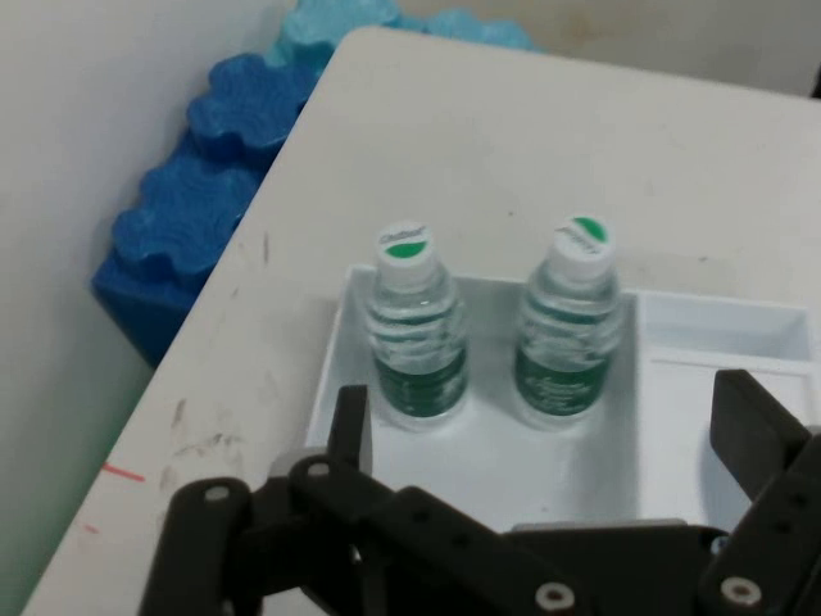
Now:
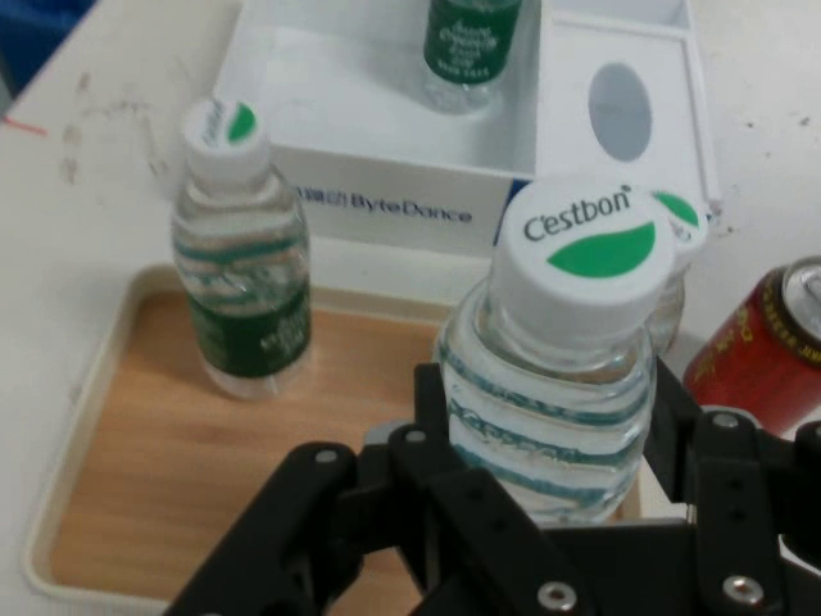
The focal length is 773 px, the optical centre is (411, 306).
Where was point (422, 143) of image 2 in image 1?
[515, 470]
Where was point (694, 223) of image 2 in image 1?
out of view
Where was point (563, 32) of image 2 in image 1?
[665, 371]
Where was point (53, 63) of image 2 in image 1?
[152, 390]
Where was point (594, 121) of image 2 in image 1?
[703, 493]
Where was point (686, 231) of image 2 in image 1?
out of view
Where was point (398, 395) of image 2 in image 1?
out of view
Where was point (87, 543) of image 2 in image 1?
out of view
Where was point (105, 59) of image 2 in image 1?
[201, 383]
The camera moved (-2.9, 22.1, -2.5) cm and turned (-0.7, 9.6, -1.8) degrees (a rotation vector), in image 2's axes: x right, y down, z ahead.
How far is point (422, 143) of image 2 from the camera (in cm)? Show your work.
Match in image 1: (515, 470)
Lens distortion: small
Without the rotation = (515, 470) rotated by (0.7, -9.6, 1.8) degrees = (380, 460)
Parallax in y = 460 - 143 = 317 px
Pixels from centre = 460 - 306 = 154 px
Depth = (focal length · move down - pixels from centre · move ahead) / parallax = (773 · 22.1 - 154 · (-2.5)) / 317 = (17083.3 - (-385)) / 317 = 17468.3 / 317 = 55.1 cm
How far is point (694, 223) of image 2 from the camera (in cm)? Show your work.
Match in image 1: out of view, so can't triangulate
Depth by eye ≈ 29.7 cm
